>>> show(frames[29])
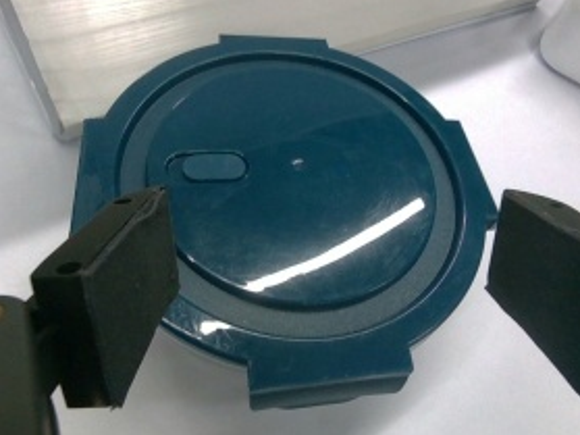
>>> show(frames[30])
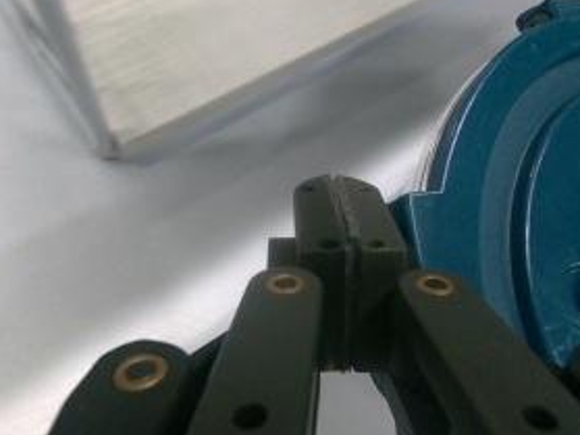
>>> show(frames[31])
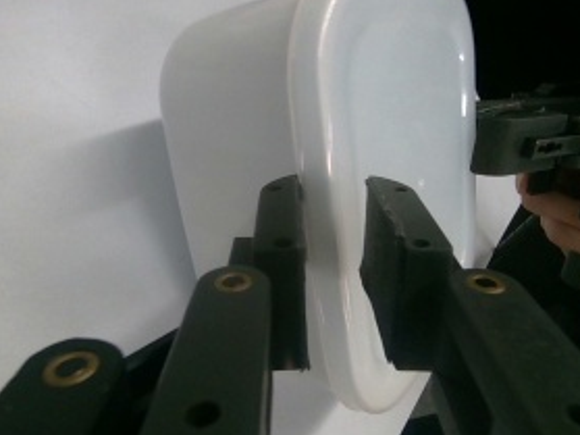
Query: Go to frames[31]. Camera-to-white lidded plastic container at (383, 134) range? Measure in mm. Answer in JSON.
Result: {"answer_mm": 144}
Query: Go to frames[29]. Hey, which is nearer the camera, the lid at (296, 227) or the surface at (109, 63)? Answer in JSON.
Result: {"answer": "lid at (296, 227)"}
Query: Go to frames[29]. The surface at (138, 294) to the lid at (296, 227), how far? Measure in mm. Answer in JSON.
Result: {"answer_mm": 76}
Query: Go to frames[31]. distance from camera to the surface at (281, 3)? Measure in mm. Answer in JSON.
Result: {"answer_mm": 126}
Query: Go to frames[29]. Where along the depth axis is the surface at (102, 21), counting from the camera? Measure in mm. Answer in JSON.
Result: {"answer_mm": 276}
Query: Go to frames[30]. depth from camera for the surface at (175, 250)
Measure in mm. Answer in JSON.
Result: {"answer_mm": 143}
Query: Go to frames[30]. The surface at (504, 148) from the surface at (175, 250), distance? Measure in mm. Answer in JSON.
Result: {"answer_mm": 98}
